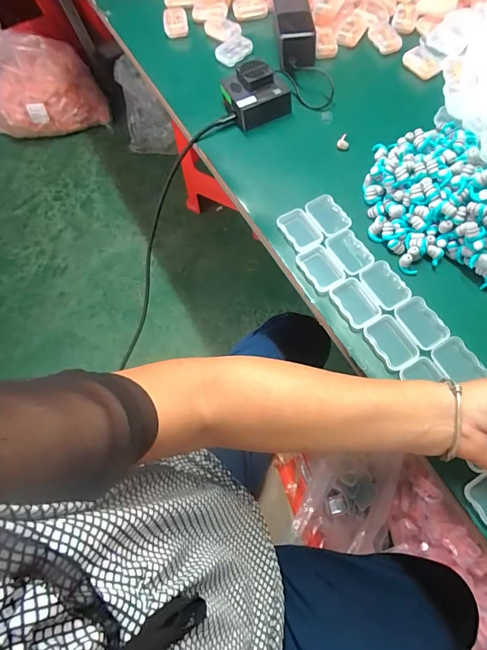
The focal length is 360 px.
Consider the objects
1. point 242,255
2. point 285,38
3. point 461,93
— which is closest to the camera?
point 461,93

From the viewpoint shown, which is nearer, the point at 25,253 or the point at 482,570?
the point at 482,570

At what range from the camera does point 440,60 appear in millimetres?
490

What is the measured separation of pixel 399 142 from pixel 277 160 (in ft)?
0.519

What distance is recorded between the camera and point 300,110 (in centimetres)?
49.9

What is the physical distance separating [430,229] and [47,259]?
4.647 feet

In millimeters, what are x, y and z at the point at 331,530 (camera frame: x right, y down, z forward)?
(137, 308, 542)

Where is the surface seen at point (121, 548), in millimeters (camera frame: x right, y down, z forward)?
(-76, 146, 255)

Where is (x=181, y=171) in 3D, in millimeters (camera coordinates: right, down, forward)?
(-207, -552, 1334)

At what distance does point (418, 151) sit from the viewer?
40.7 centimetres

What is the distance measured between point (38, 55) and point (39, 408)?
1.895 meters

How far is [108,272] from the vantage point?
53.02 inches

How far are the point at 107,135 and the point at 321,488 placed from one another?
1.686 metres

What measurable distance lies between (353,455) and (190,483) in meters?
0.521

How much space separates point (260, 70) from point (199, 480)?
1.656 ft

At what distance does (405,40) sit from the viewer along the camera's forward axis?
51.8 cm

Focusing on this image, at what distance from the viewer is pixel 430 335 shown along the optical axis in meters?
0.356

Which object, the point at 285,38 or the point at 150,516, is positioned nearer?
the point at 150,516

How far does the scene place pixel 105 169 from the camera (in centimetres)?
157.6

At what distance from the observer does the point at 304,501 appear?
53.7 cm

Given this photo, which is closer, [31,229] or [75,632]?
[75,632]

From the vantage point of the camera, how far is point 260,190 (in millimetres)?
468

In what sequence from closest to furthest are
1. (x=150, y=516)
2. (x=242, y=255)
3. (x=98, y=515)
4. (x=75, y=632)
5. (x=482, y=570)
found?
(x=75, y=632)
(x=98, y=515)
(x=150, y=516)
(x=482, y=570)
(x=242, y=255)
